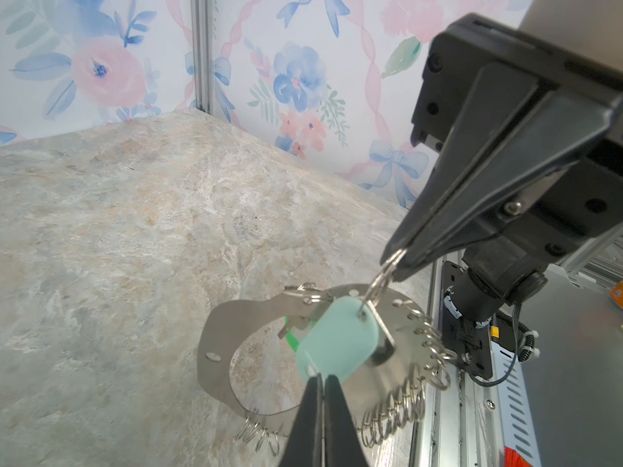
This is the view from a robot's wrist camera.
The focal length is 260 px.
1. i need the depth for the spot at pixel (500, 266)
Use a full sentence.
In camera coordinates, the spot at pixel (500, 266) has a depth of 30.9 centimeters.
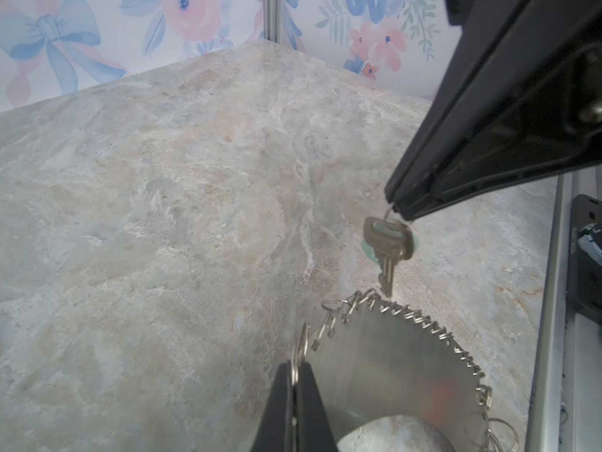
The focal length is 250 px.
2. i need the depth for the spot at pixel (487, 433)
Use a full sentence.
In camera coordinates, the spot at pixel (487, 433) has a depth of 17.8 centimeters.
